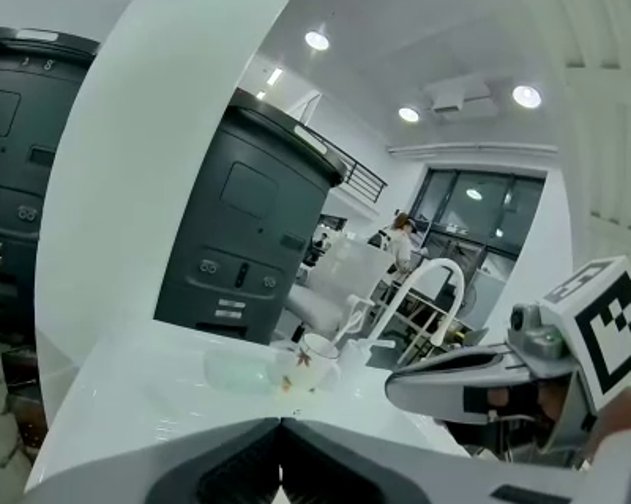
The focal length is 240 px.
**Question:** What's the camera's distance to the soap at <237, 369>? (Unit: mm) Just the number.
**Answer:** 351

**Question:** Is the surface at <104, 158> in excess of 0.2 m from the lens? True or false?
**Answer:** True.

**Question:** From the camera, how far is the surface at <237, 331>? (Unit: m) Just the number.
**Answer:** 0.773

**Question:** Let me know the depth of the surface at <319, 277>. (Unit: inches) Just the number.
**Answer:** 61.9

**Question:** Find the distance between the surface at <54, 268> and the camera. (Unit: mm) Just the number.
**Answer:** 240

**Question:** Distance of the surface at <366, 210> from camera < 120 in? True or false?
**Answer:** False.

